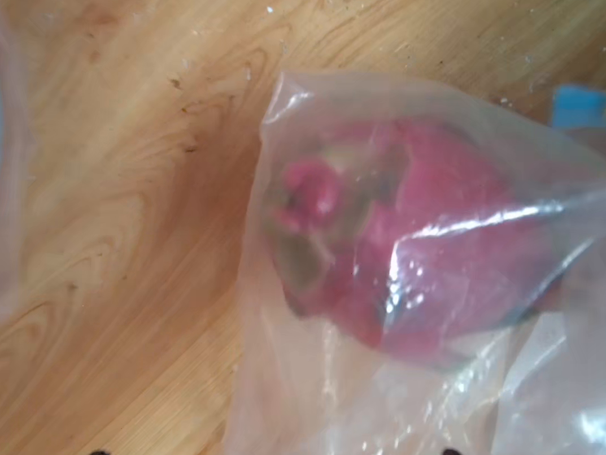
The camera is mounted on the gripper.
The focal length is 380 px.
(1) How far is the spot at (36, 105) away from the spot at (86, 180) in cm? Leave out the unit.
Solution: 4.9
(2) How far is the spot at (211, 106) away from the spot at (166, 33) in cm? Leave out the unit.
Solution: 4.5
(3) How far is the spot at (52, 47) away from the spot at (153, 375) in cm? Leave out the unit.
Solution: 18.6
